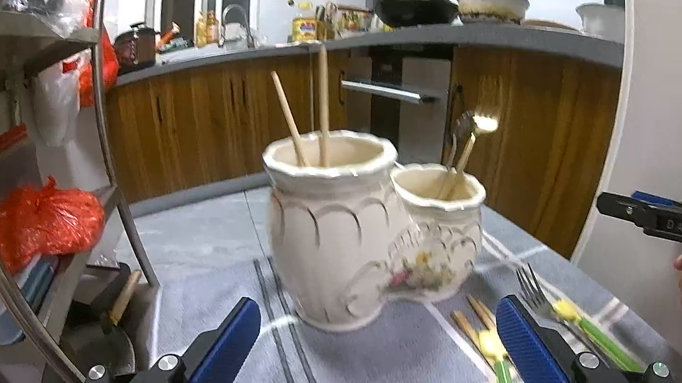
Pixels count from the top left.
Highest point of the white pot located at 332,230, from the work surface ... 13.0 cm
